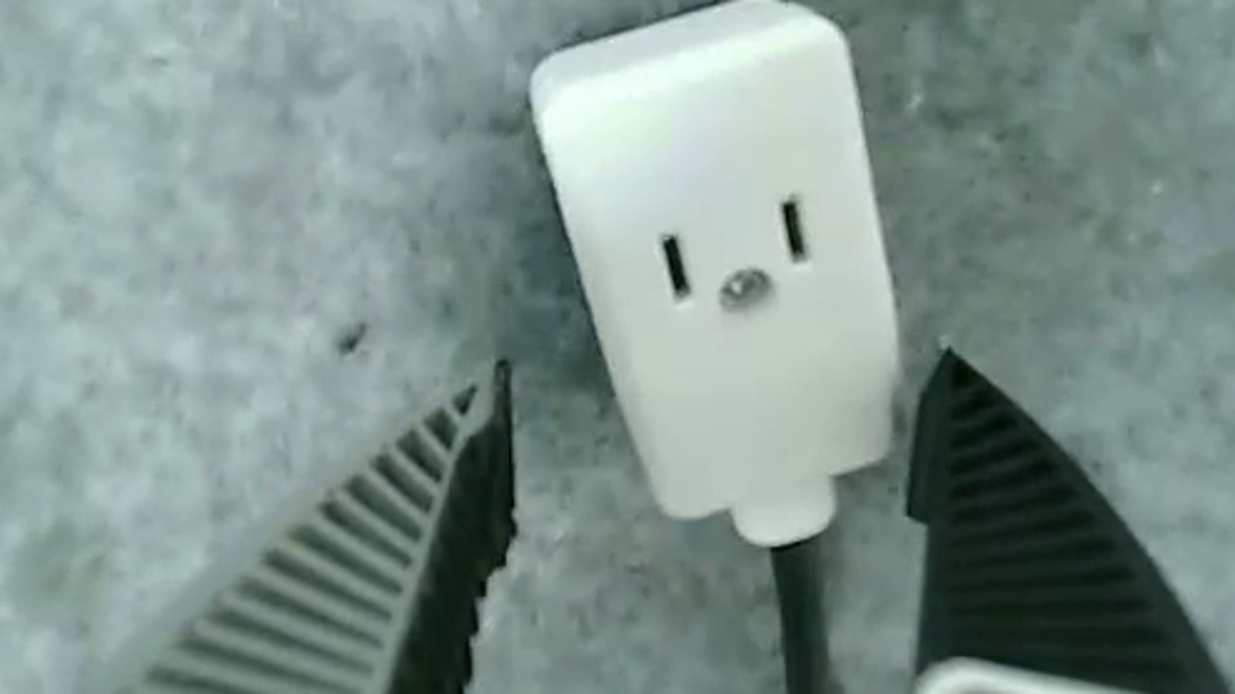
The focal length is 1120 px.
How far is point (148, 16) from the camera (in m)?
0.117
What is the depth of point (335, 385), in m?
0.129
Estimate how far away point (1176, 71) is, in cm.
13.2
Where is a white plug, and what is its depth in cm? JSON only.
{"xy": [704, 141], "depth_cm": 10.6}
